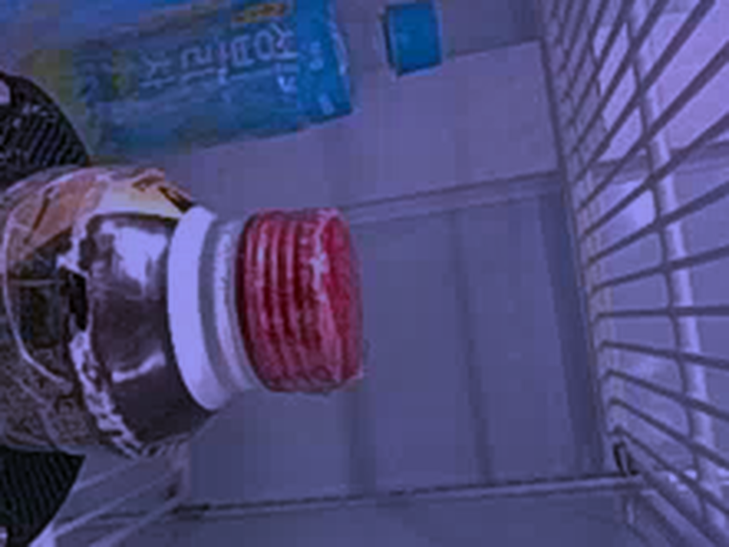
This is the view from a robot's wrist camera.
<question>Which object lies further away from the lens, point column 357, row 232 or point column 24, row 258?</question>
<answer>Point column 357, row 232</answer>
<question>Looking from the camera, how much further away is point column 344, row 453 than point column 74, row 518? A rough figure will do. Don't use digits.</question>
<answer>Five inches</answer>
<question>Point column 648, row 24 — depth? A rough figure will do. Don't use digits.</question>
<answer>Ten inches</answer>
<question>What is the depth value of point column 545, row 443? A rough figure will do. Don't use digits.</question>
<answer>Eighteen inches</answer>
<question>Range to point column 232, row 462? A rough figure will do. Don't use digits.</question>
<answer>Nineteen inches</answer>
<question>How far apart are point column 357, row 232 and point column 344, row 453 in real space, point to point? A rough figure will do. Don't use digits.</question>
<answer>Six inches</answer>
